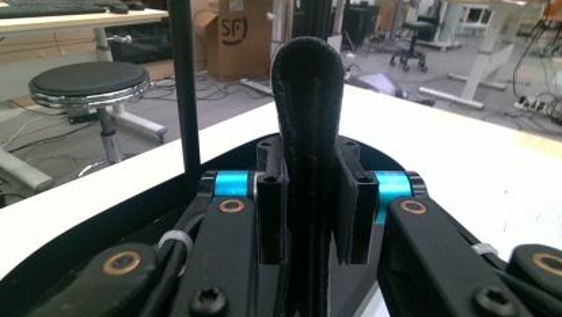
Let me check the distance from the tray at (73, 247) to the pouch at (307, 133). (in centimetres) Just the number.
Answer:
17.1
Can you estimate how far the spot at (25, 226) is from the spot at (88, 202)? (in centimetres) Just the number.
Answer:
4.6
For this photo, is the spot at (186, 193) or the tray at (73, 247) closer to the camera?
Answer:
tray at (73, 247)
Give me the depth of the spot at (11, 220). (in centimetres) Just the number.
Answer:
23.7
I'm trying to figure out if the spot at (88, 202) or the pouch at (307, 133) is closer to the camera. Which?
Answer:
pouch at (307, 133)
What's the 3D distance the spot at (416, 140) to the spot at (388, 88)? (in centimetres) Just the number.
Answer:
156.1
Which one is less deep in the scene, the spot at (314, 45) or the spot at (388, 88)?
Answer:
spot at (314, 45)
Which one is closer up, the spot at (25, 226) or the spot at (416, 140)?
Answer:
spot at (25, 226)
